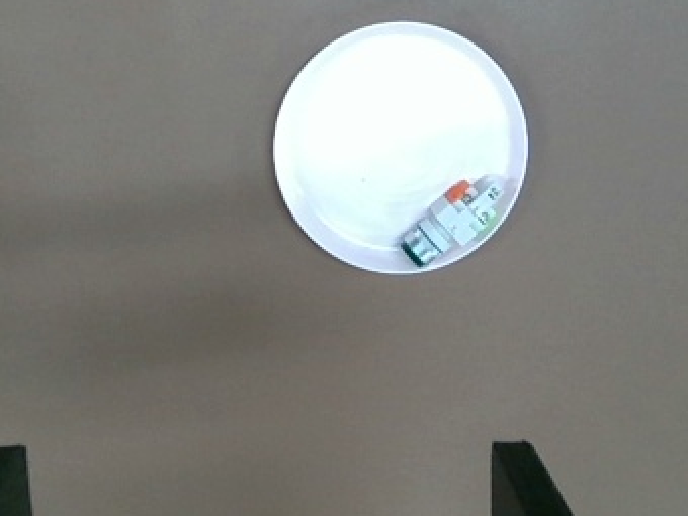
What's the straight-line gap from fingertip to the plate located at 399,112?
about 17.1 in
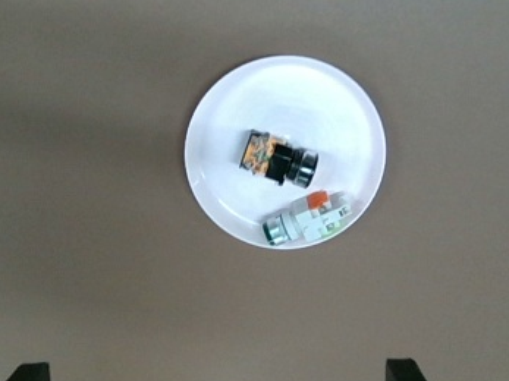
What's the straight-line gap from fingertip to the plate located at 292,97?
about 14.9 in
